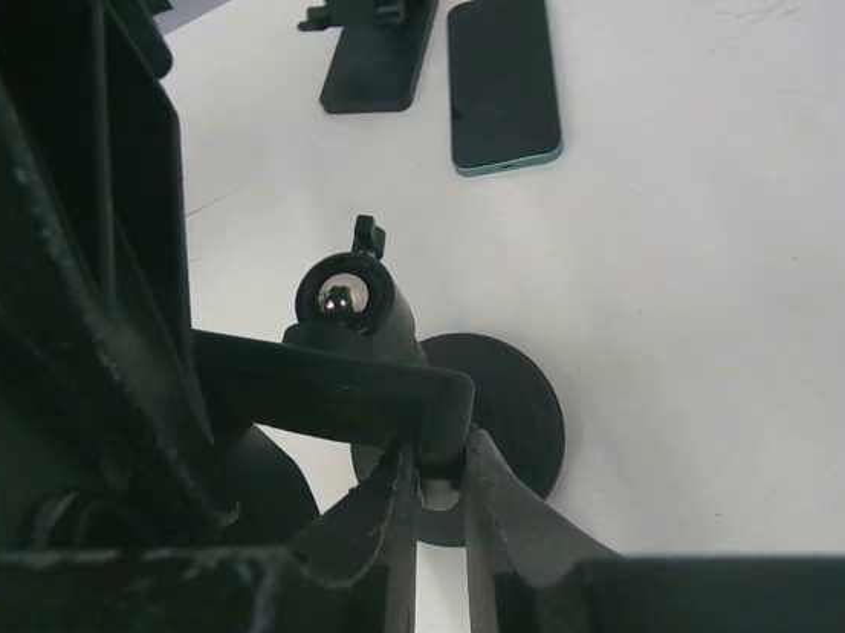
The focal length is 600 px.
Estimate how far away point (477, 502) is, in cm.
10.1
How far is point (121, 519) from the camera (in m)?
0.08
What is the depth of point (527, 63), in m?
0.39
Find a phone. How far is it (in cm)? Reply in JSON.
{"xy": [505, 126], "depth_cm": 37.7}
